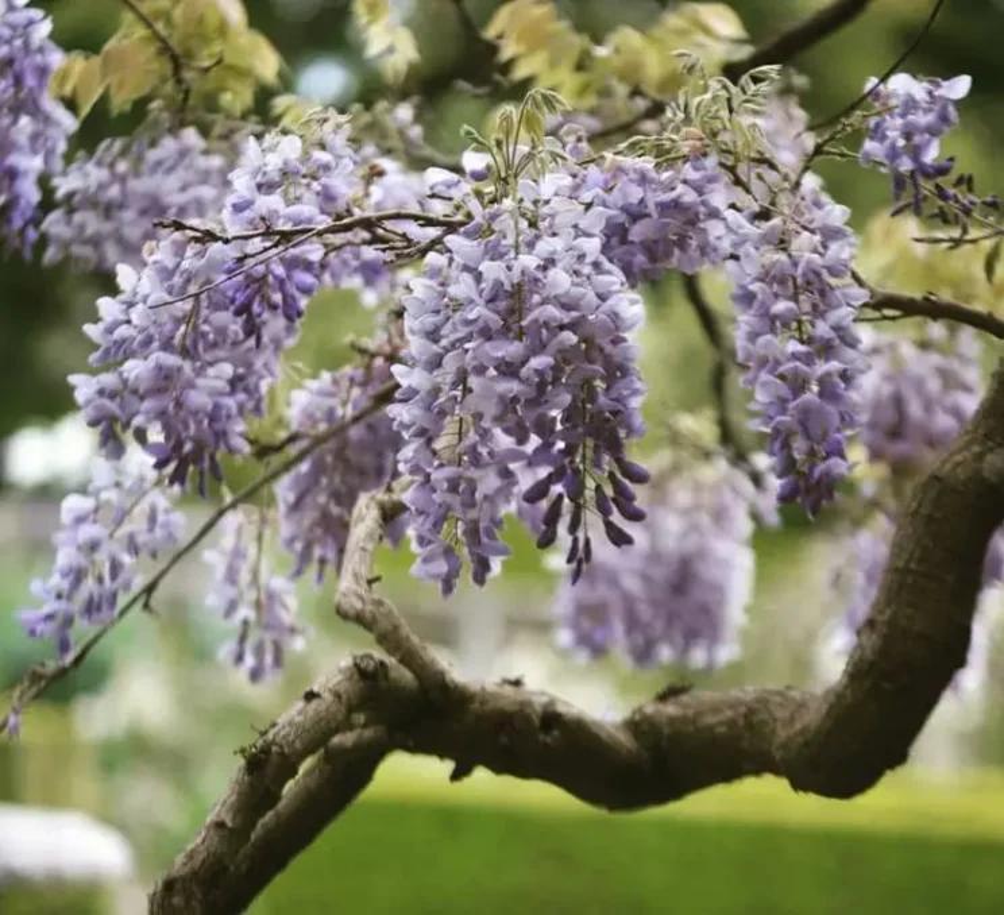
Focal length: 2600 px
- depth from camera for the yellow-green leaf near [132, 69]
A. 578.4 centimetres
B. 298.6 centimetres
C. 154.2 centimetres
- C
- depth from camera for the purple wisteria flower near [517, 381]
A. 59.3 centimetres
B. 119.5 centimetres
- B
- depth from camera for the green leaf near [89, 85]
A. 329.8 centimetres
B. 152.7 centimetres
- B
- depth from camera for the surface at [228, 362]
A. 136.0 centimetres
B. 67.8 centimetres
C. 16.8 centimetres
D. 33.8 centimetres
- A
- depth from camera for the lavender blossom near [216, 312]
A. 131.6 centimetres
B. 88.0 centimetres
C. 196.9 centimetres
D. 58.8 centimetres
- A
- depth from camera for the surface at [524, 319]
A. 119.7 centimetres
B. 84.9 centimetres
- A
